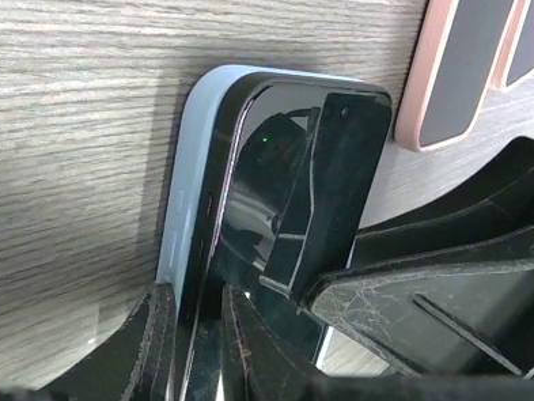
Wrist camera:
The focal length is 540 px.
<question>How far do I need to slide sideways to line up with the phone seen at (294, 150)? No need to be exact.</question>
<answer>To line the gripper up with the phone seen at (294, 150), it needs to move 3 cm right.</answer>
<question>Along the approach vector, what's the offset from the TCP to the phone seen at (294, 150)? No need to be exact.</question>
<answer>Looking down the gripper's axis, the fingertips are behind the phone seen at (294, 150) by 3 cm.</answer>
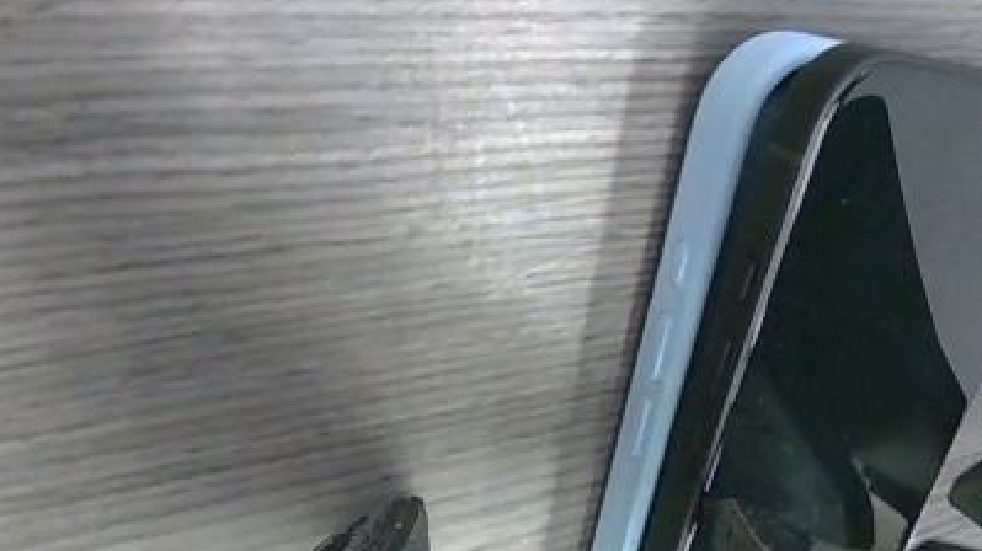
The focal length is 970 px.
<question>How far do I need to slide sideways to line up with the black phone seen at (906, 175)? No need to be exact.</question>
<answer>To line the gripper up with the black phone seen at (906, 175), it needs to move 5 cm right.</answer>
<question>Along the approach vector, what's the offset from the TCP to the black phone seen at (906, 175)? No need to be exact.</question>
<answer>Looking down the gripper's axis, the fingertips are behind the black phone seen at (906, 175) by 4 cm.</answer>
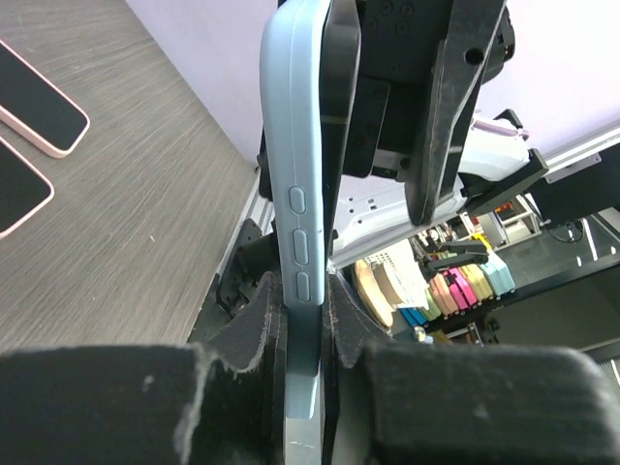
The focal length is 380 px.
<question>How far do I need to slide sideways to line up with the phone case seen at (20, 126)? No need to be exact.</question>
<answer>To line the gripper up with the phone case seen at (20, 126), it needs to move 25 cm left.</answer>
<question>Along the approach vector, what's the offset from the TCP to the phone case seen at (20, 126)? No need to be exact.</question>
<answer>Looking down the gripper's axis, the fingertips are behind the phone case seen at (20, 126) by 21 cm.</answer>
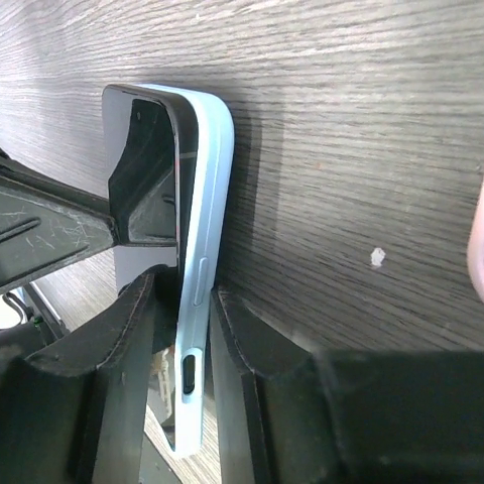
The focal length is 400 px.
<question>How far do I need to slide sideways to line up with the dark phone seen at (149, 123)? No need to be exact.</question>
<answer>To line the gripper up with the dark phone seen at (149, 123), it needs to move 1 cm left.</answer>
<question>Along the approach vector, what's the offset from the TCP to the dark phone seen at (149, 123)? No need to be exact.</question>
<answer>Looking down the gripper's axis, the fingertips are behind the dark phone seen at (149, 123) by 3 cm.</answer>
